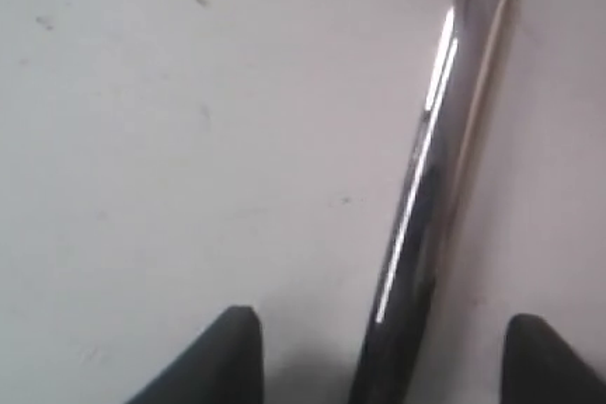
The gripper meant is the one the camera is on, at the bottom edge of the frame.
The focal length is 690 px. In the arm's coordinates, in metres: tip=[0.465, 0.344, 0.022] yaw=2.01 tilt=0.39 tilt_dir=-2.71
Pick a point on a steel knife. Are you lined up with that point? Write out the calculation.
Steel knife: pixel (428, 160)
Spot straight below the gripper: (386, 383)
Offset right in the image ≈ 0.007 m
Offset up in the image ≈ 0.043 m
Image right, in the arm's axes = (cos(yaw), sin(yaw)) = (cos(2.01), sin(2.01)) = (-0.425, 0.905)
Image up, in the arm's axes = (-sin(yaw), cos(yaw)) = (-0.905, -0.425)
Move = offset right * image right + offset up * image up = 0.007 * (-0.425, 0.905) + 0.043 * (-0.905, -0.425) = (-0.042, -0.012) m
Target = tip + move = (0.465, 0.344) + (-0.042, -0.012) = (0.423, 0.332) m
Length of the move = sqrt((-0.042)^2 + (-0.012)^2) = 0.044 m
Lined up (within 0.02 m)? 0.044 >= 0.02, so no
